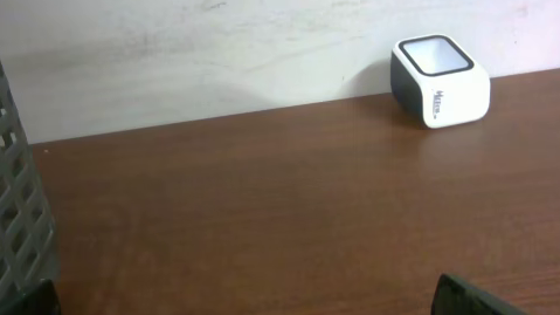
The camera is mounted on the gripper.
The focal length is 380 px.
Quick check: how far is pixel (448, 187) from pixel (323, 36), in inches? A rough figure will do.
Approx. 12 inches.
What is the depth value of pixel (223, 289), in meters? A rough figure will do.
Approx. 0.32 meters.
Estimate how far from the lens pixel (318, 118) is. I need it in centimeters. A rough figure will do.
Approx. 58 centimeters.
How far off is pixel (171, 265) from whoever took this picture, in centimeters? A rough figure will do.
Approx. 35 centimeters.
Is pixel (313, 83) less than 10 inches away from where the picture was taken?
No.
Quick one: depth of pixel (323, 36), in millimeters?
Approx. 588 millimeters.
